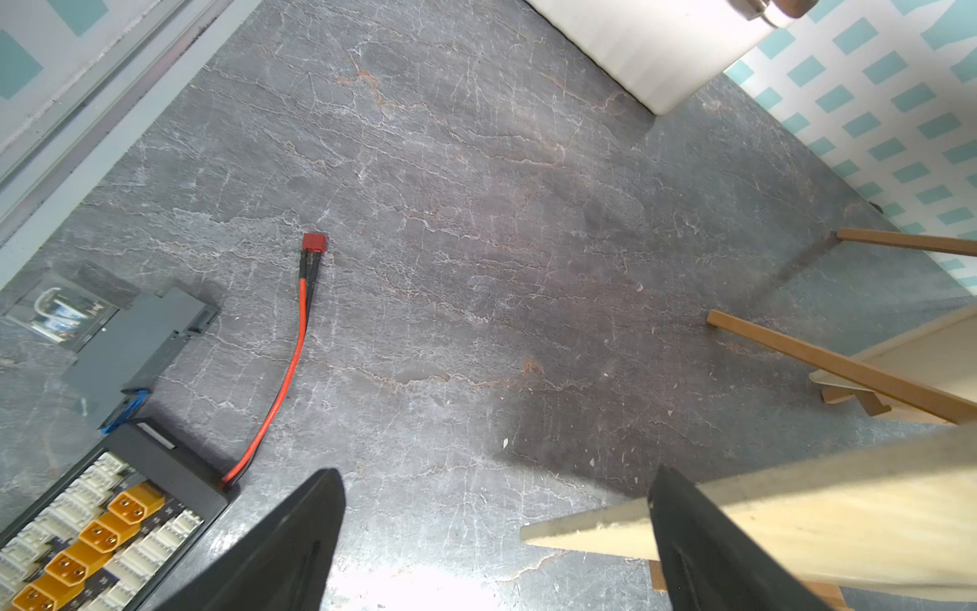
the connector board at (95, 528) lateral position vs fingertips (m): left by 0.188
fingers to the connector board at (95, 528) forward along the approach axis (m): 0.035
